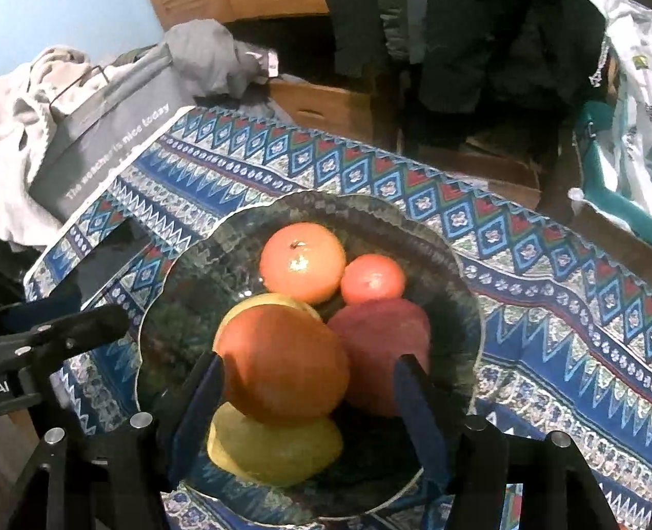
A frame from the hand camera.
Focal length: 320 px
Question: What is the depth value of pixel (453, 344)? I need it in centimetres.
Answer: approx. 18.1 centimetres

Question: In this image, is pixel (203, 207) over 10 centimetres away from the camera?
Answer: yes

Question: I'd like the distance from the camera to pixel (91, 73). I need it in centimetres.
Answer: approx. 40.8 centimetres

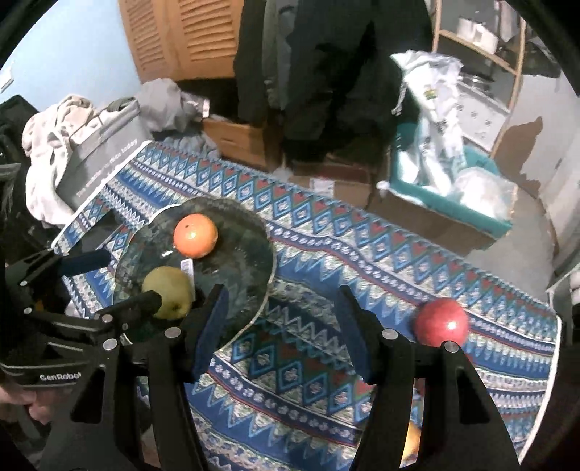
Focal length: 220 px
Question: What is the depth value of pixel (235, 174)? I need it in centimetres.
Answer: approx. 39.3 centimetres

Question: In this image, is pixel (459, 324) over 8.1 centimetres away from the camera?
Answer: yes

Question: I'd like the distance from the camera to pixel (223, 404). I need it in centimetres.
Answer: approx. 19.2 centimetres

